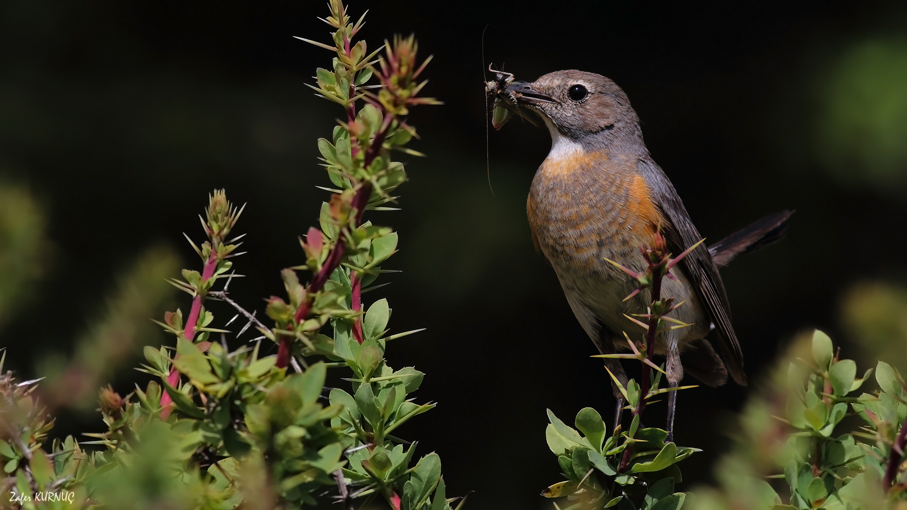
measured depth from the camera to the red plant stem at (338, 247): 0.37 m.
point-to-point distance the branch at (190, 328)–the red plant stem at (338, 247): 0.07 m.
